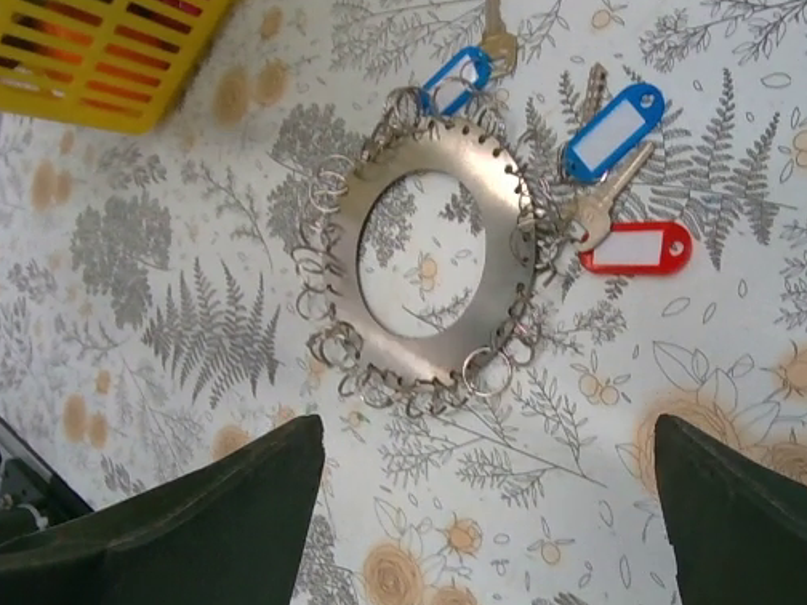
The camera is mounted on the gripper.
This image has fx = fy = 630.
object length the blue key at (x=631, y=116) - 1.9 inches.
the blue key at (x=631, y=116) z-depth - 10.4 inches.
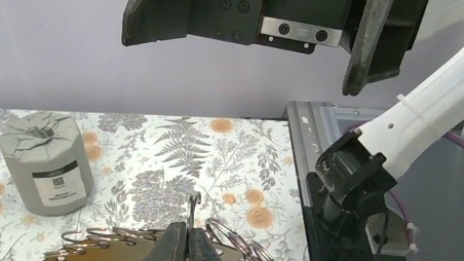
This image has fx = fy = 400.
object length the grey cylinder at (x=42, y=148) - 5.9 inches.
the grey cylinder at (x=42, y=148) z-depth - 20.8 inches.
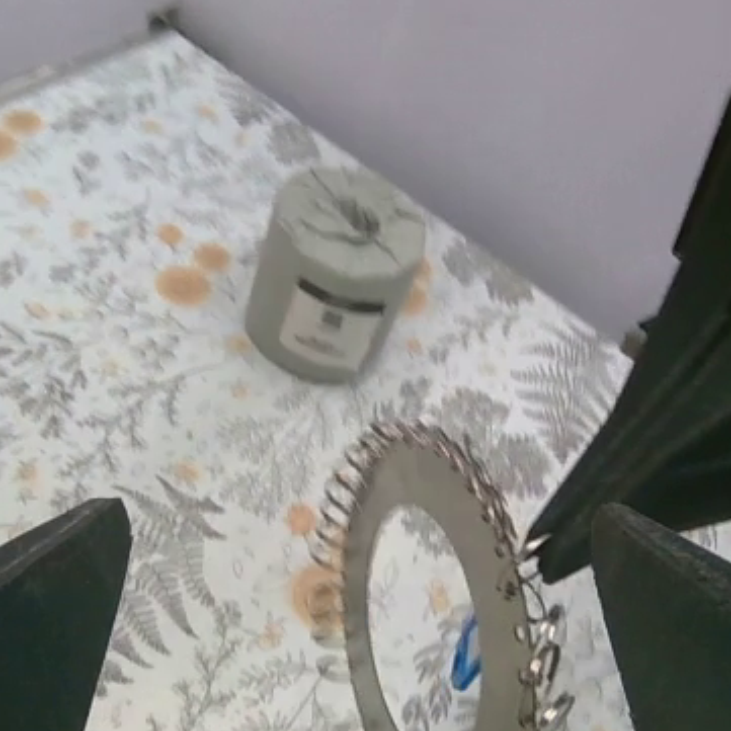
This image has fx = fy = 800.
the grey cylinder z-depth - 20.2 inches.
